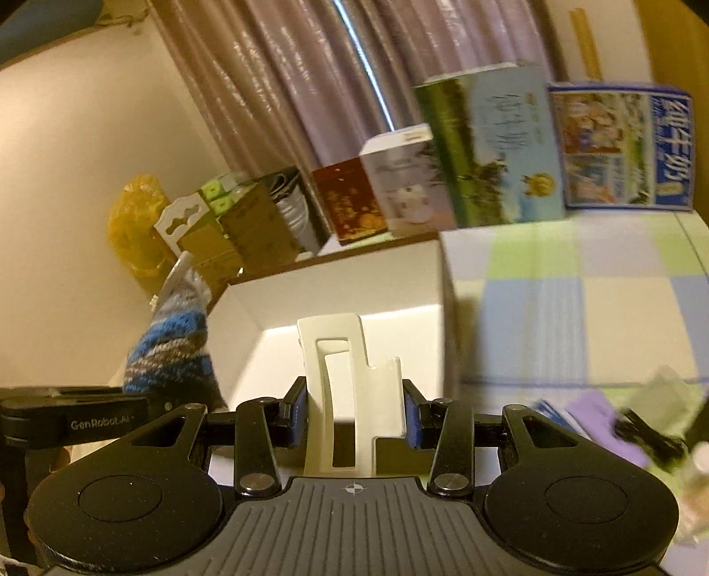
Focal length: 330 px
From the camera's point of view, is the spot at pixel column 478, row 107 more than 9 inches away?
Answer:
yes
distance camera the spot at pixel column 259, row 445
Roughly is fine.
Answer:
3 inches
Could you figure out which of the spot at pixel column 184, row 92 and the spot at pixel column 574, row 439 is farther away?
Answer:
the spot at pixel column 184, row 92
